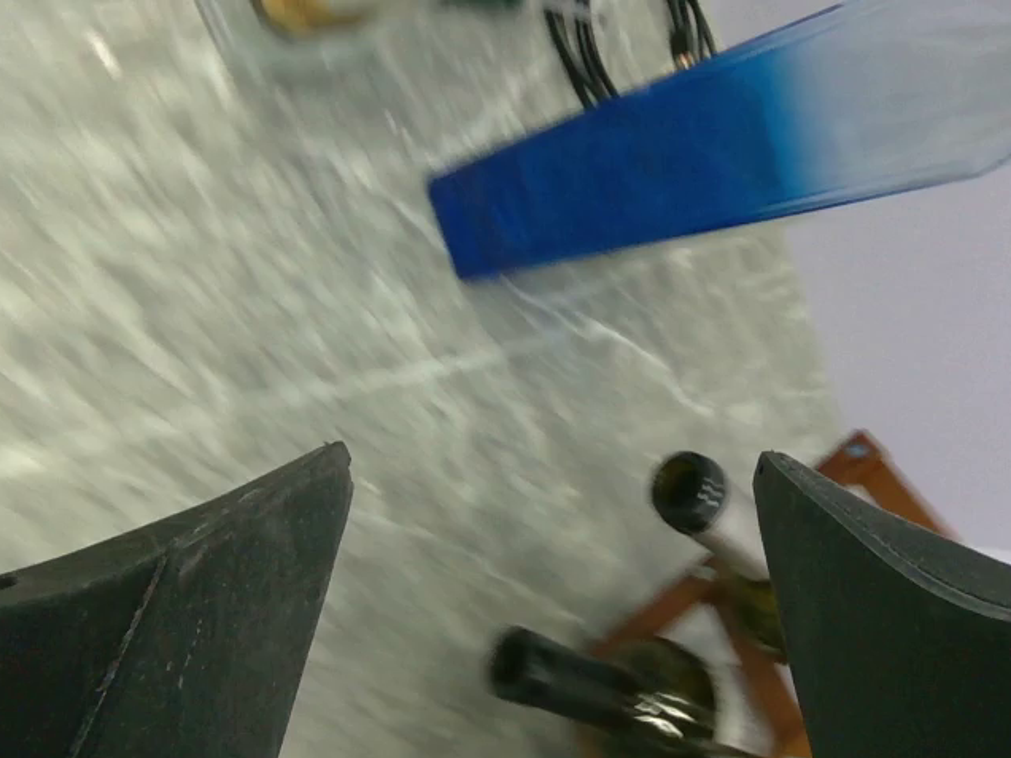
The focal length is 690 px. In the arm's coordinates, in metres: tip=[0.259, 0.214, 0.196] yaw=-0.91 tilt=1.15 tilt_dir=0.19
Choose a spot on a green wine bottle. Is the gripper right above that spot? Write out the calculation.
Green wine bottle: at (706, 509)
Going straight down, the gripper lands at: (237, 449)
Gap right in the image ≈ 0.106 m
Gap up in the image ≈ -0.020 m
Image right, in the arm's axes = (cos(yaw), sin(yaw)) = (cos(-0.91), sin(-0.91)) = (0.614, -0.790)
Image up, in the arm's axes = (-sin(yaw), cos(yaw)) = (0.790, 0.614)
Move = gap right × image right + gap up × image up = 0.106 × (0.614, -0.790) + (-0.020) × (0.790, 0.614) = (0.049, -0.096) m
Goal = tip + move = (0.259, 0.214) + (0.049, -0.096) = (0.308, 0.118) m
Distance to move = √(0.049² + (-0.096)²) = 0.108 m
Lined up (within 0.02 m)? 0.108 ≥ 0.02, so no
